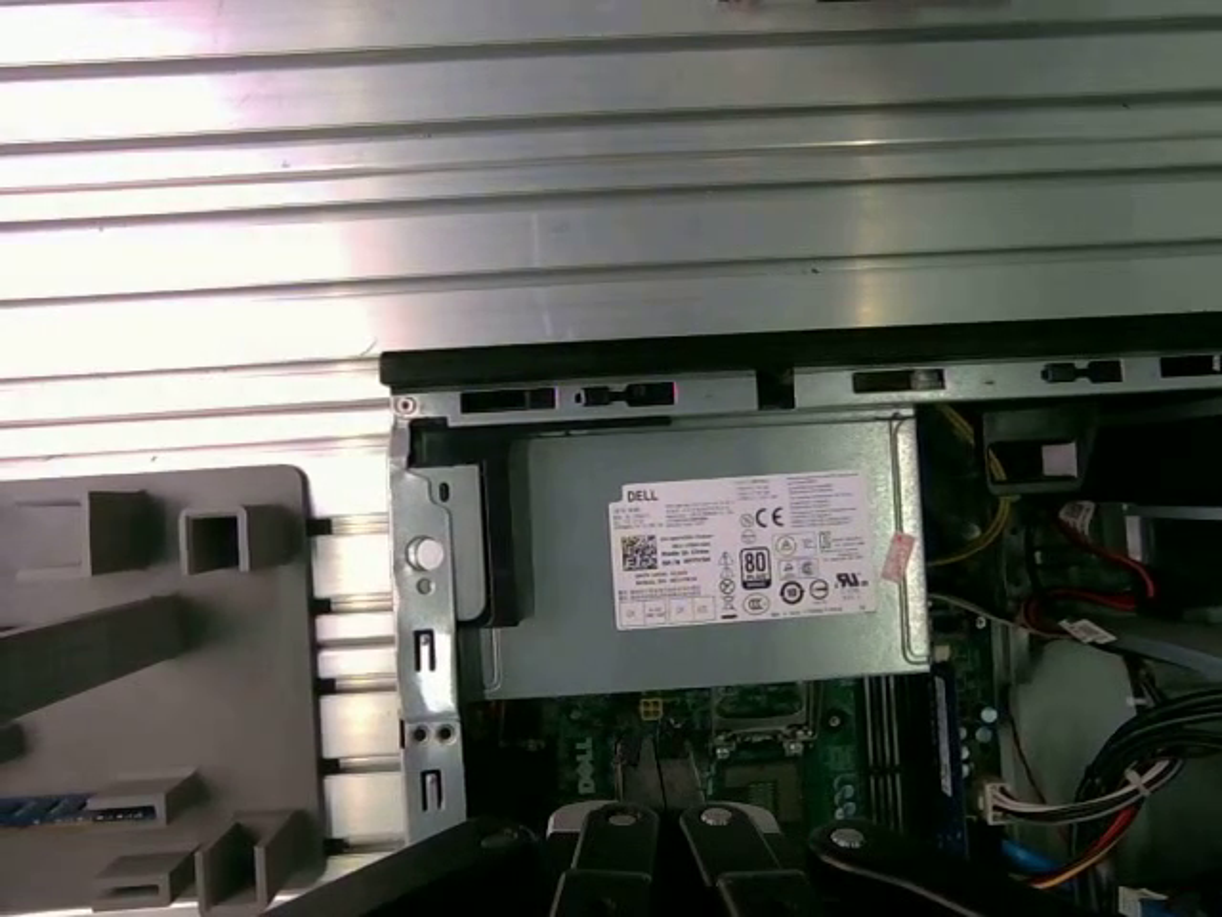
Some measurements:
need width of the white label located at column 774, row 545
roughly 4.2 centimeters
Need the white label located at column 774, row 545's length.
roughly 7.7 centimeters
